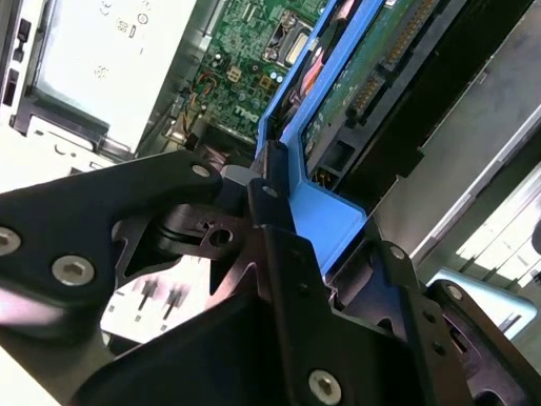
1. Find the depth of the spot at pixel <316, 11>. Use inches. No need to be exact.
Roughly 15 in.
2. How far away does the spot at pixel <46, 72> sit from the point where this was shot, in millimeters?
281 mm from the camera.
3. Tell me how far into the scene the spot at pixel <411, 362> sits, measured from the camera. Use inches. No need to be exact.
I'd estimate 3 in.
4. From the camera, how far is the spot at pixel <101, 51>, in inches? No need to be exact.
About 11 in.
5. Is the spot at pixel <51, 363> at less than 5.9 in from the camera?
Yes
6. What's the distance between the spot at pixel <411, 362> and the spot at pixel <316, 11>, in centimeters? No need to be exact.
Around 37 cm, point to point.
